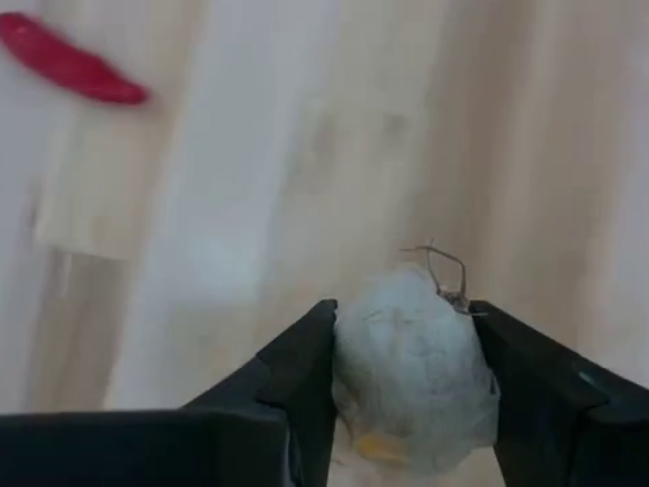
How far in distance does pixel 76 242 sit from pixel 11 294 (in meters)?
0.03

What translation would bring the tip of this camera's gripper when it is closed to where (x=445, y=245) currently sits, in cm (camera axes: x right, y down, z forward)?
(2.7, -1.9, 6.0)

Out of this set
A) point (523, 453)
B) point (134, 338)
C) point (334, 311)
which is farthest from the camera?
point (134, 338)

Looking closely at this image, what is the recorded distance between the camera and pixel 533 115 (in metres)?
0.17

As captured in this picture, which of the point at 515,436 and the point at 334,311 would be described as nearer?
the point at 515,436

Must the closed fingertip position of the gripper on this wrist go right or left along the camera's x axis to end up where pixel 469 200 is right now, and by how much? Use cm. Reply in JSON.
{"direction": "right", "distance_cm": 3.7}

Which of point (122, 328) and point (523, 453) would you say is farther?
point (122, 328)

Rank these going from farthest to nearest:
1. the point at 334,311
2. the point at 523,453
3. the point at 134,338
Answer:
the point at 134,338 > the point at 334,311 > the point at 523,453

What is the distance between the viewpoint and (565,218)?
0.557 ft

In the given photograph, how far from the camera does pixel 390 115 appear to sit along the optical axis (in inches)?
6.69

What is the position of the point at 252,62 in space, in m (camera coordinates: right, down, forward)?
(-0.027, -0.068, 0.170)

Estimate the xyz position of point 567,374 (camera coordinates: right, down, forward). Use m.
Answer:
(0.038, 0.020, 0.064)

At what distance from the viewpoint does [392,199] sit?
0.17 metres

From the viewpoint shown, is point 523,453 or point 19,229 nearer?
point 523,453

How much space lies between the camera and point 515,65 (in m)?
0.17

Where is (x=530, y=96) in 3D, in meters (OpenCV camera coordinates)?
(0.085, -0.060, 0.172)

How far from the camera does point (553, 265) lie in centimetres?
16.9

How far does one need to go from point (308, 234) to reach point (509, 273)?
80 mm

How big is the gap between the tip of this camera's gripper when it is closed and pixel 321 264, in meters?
0.06

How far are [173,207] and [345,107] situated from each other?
0.07 m

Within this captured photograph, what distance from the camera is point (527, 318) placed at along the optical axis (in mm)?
167

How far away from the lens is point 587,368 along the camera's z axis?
66 mm

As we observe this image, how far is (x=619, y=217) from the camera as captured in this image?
6.71 inches

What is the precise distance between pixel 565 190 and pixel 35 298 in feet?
0.67

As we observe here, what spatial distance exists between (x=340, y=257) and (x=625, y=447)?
124 mm

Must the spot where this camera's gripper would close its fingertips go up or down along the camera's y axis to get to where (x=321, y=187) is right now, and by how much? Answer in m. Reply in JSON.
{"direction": "up", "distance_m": 0.041}
